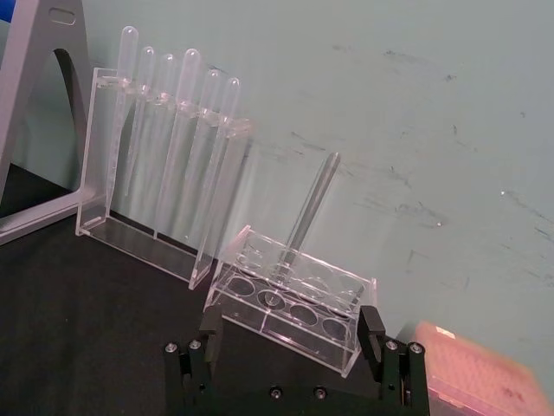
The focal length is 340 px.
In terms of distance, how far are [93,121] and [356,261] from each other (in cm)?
31.4

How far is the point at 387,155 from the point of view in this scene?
1.110 ft

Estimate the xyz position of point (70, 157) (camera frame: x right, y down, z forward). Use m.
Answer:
(-0.272, -0.068, 0.450)

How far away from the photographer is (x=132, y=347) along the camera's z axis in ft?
0.929

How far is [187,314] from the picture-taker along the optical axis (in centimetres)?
33.3

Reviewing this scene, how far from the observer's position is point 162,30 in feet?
1.193

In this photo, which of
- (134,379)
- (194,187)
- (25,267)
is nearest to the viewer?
(134,379)

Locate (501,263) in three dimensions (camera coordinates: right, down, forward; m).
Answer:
(0.229, 0.056, 0.341)

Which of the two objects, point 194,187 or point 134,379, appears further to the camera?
point 194,187

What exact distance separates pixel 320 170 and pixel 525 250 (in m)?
0.215

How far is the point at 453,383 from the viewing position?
29.0 centimetres

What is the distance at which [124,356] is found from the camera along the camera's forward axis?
27.5 centimetres

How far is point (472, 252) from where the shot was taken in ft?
1.132

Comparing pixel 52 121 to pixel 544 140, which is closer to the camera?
pixel 544 140

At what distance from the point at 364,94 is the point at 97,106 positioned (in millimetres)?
264

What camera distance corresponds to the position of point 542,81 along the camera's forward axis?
0.932 feet

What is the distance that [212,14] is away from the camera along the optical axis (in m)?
0.343

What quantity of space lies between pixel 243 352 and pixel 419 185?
0.768 ft

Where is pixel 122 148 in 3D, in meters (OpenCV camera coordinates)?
(-0.179, -0.070, 0.398)

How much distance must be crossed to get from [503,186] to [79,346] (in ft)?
1.302

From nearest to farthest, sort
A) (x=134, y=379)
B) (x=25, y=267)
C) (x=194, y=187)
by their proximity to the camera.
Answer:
(x=134, y=379) < (x=25, y=267) < (x=194, y=187)

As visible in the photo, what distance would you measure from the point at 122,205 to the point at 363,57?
0.339 meters

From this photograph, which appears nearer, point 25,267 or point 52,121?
point 25,267
